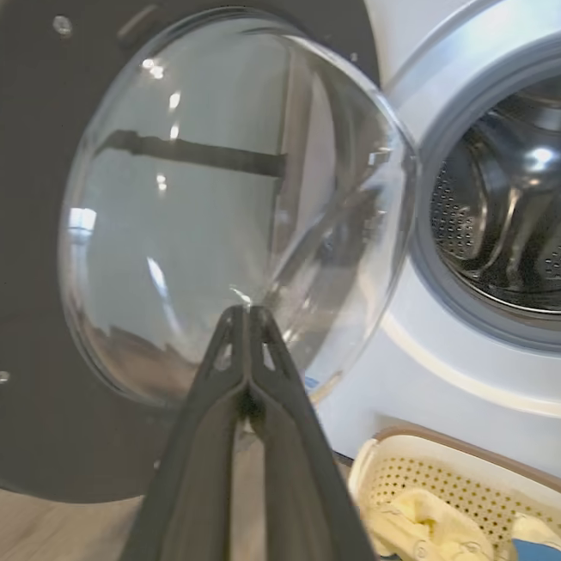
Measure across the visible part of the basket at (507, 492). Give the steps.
True size ≈ 10.4 cm
Endpoints: (492, 543), (516, 463)
Size in the image = √((516 − 492)² + (543 − 463)²) = 84 px
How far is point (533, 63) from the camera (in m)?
0.399
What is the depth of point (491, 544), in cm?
49.3
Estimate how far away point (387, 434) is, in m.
0.581
